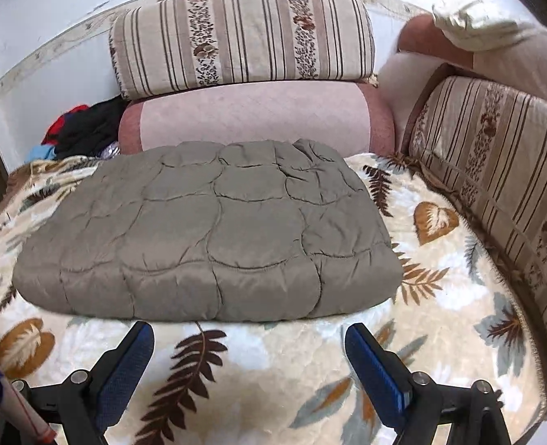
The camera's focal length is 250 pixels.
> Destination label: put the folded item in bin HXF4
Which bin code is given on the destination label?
The bin code given is HXF4.
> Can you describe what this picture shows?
A robot gripper faces a sofa with striped cushions, where a quilted grey-brown item lies on a pale cover with a leaf pattern.
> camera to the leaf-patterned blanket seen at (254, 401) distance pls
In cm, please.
19.9 centimeters.
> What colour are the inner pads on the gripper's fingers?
The pads on the gripper's fingers are dark blue.
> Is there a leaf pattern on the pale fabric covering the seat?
Yes, the pale fabric has a leaf pattern.
